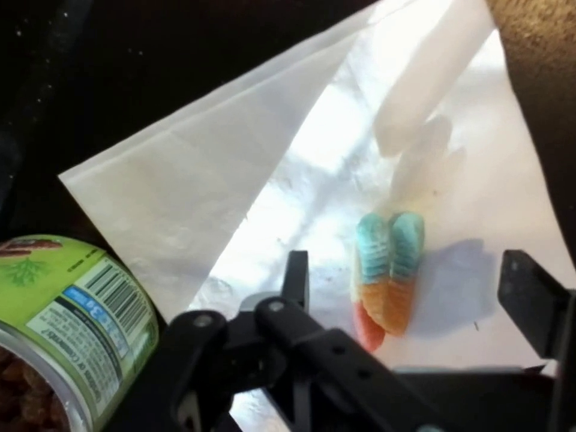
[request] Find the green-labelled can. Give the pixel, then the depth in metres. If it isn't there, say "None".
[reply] (x=84, y=323), 0.157 m
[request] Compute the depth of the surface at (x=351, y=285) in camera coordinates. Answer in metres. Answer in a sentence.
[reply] The z-distance from the camera to the surface at (x=351, y=285) is 0.189 m.
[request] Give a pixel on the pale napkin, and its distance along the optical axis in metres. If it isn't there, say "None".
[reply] (x=198, y=179), 0.179 m
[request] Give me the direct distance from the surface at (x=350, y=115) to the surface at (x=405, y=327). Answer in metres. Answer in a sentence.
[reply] Measured in 3D, the distance from the surface at (x=350, y=115) to the surface at (x=405, y=327) is 0.096 m.
